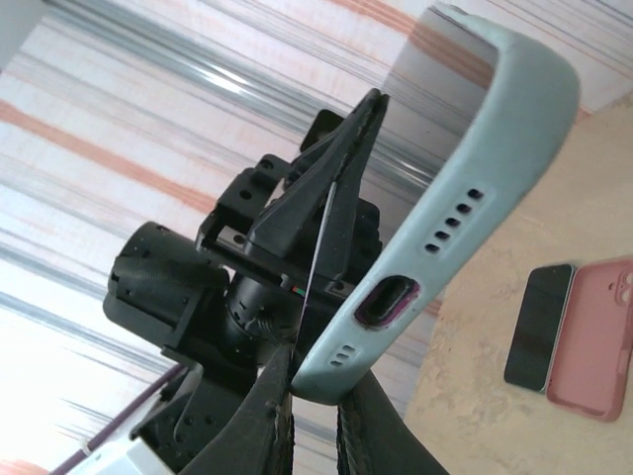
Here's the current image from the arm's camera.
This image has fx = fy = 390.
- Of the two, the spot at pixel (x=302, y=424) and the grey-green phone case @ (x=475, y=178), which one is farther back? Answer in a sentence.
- Between the spot at pixel (x=302, y=424) and the grey-green phone case @ (x=475, y=178), the one lying at greater depth is the spot at pixel (x=302, y=424).
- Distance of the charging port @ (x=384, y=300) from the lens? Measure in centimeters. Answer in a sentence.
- The distance from the camera to the charging port @ (x=384, y=300) is 6.3cm.
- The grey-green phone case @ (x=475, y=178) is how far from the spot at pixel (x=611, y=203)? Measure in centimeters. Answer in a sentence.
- The grey-green phone case @ (x=475, y=178) lies at a distance from the spot at pixel (x=611, y=203) of about 49.3cm.
